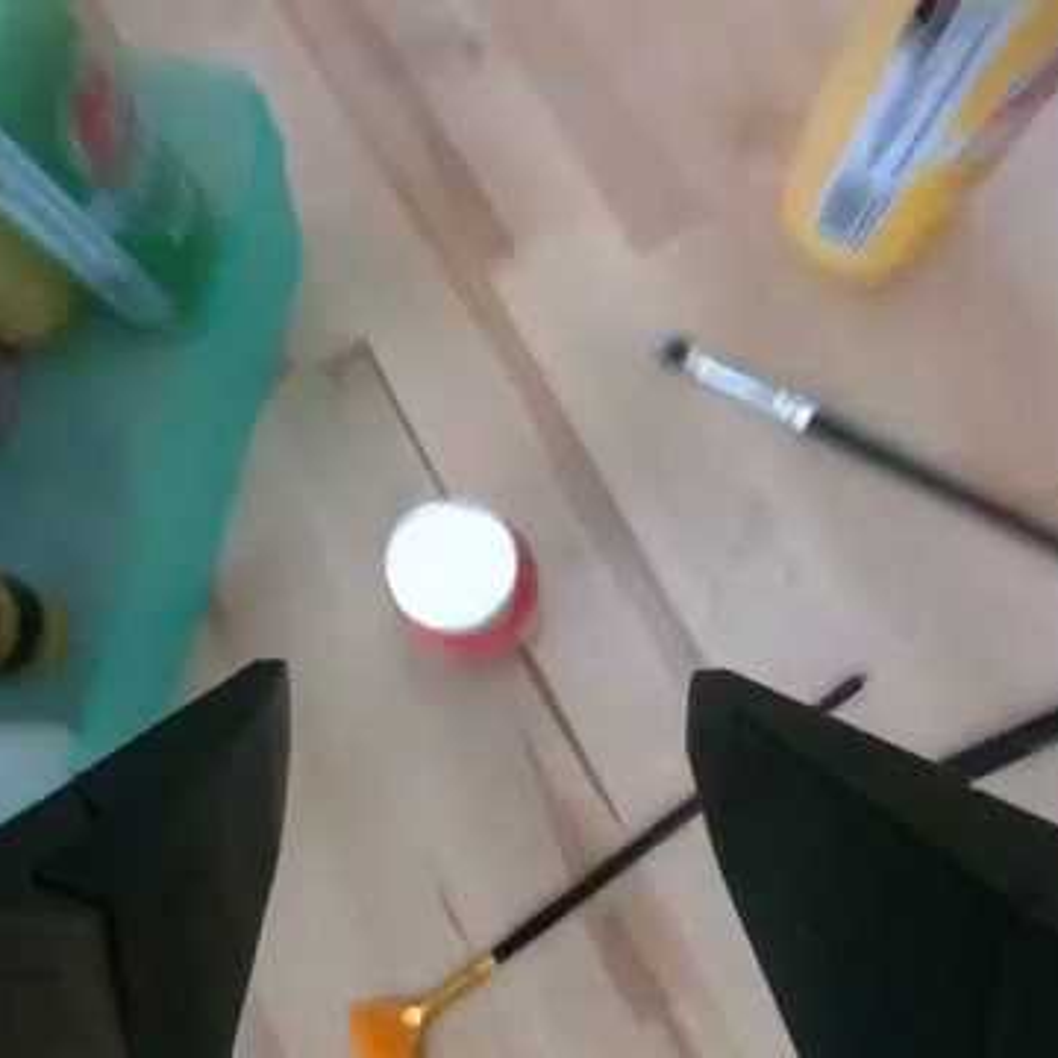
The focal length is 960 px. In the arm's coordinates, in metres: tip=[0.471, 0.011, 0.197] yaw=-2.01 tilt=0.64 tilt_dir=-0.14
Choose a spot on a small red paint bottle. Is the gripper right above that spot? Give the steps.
Small red paint bottle: at (459, 574)
Spot straight below the gripper: (573, 754)
Offset right in the image ≈ -0.016 m
Offset up in the image ≈ 0.032 m
Image right, in the arm's axes = (cos(yaw), sin(yaw)) = (cos(-2.01), sin(-2.01)) = (-0.425, -0.905)
Image up, in the arm's axes = (-sin(yaw), cos(yaw)) = (0.905, -0.425)
Move = offset right × image right + offset up × image up = -0.016 × (-0.425, -0.905) + 0.032 × (0.905, -0.425) = (0.036, 0.001) m
New position = tip + move = (0.471, 0.011) + (0.036, 0.001) = (0.507, 0.012) m
Length of the move = √(0.036² + 0.001²) = 0.036 m
Lined up (within 0.02 m)? 0.036 ≥ 0.02, so no
